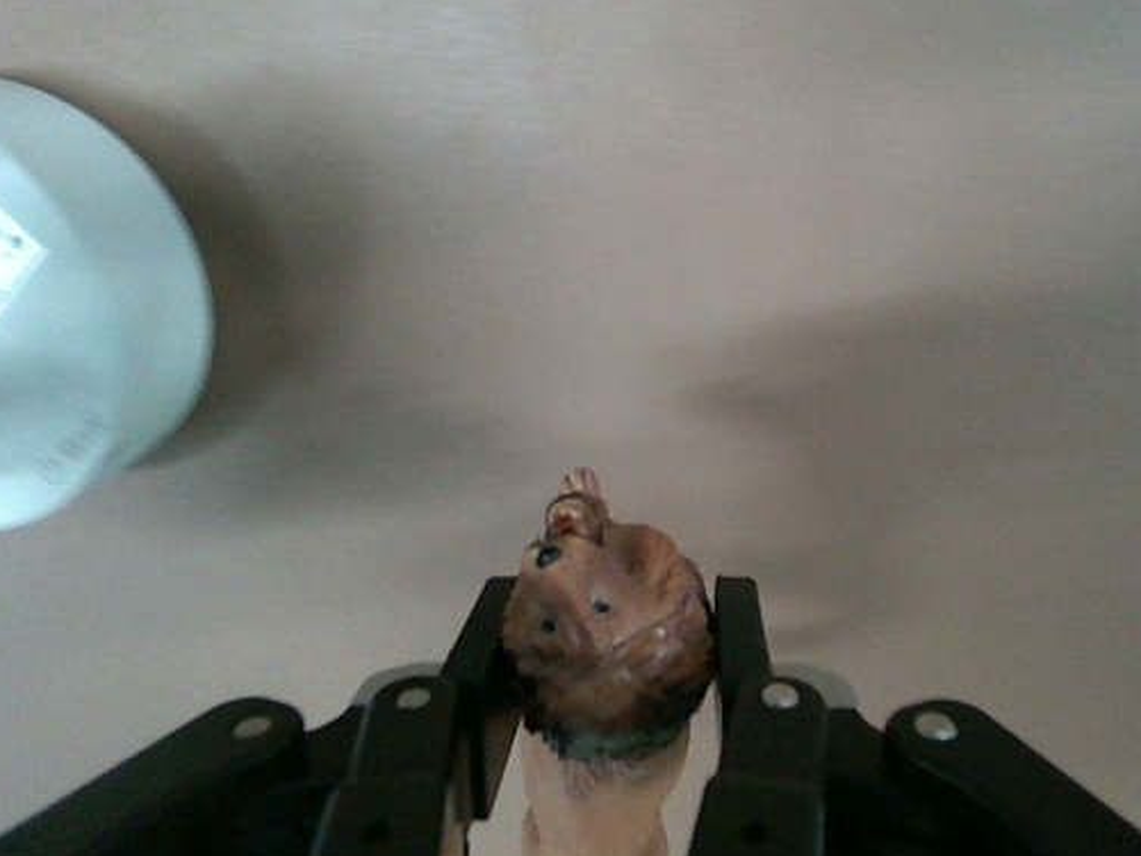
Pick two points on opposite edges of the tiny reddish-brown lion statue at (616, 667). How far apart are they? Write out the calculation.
Physical size: about 2.9 cm
Edges: (515, 667), (713, 667)
Apparent size = 713 - 515 = 198 px
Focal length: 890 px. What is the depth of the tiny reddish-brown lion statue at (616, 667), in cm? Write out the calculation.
Distance = focal length * physical size / apparent size = 890 * 2.9 / 198 = 13.0 cm
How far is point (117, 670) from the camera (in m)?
0.295
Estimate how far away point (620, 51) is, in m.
0.215
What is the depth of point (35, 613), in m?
0.292
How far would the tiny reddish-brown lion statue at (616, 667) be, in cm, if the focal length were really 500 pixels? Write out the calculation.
Distance = focal length * physical size / apparent size = 500 * 2.9 / 198 = 7.3 cm
